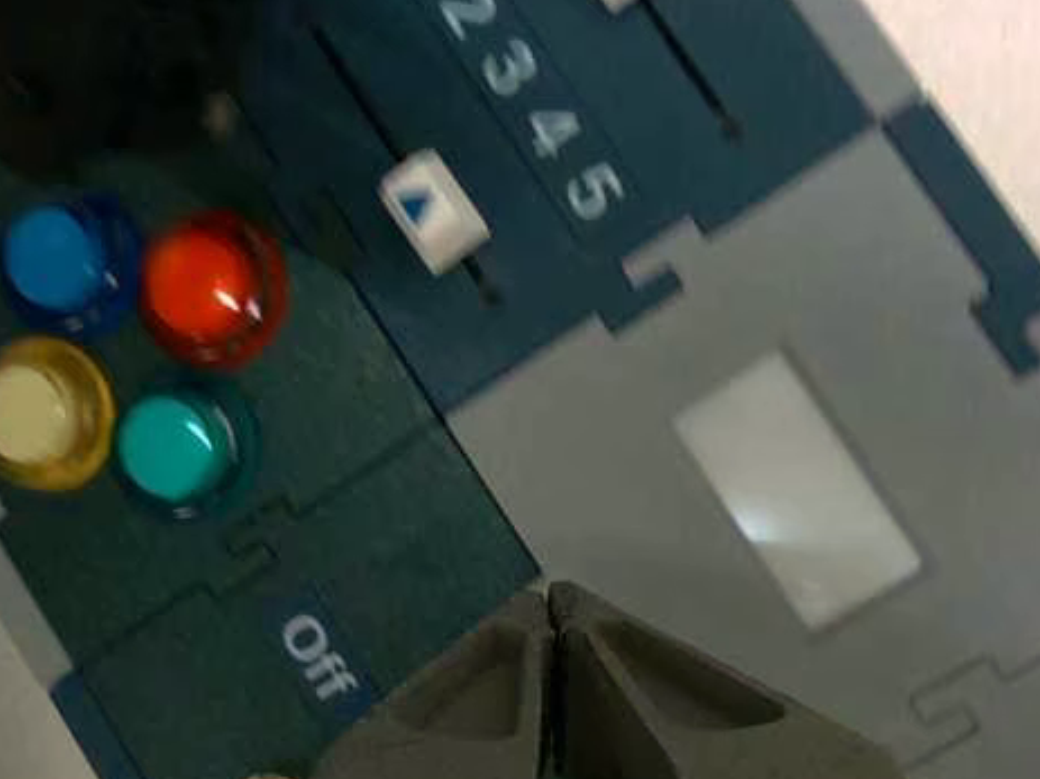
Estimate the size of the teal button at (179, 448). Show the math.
Actual size: about 2.4 cm
Edges: (120, 453), (234, 445)
Apparent size = sqrt((234 - 120)^2 + (453 - 445)^2) = 114 px
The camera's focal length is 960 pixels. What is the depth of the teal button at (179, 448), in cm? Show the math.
Depth = focal length * actual size / apparent size = 960 * 2.4 / 114 = 20.2 cm
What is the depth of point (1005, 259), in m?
0.17
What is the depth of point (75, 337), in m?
0.21
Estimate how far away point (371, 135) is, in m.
0.19
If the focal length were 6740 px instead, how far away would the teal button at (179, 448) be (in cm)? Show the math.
Depth = focal length * actual size / apparent size = 6740 * 2.4 / 114 = 141.9 cm
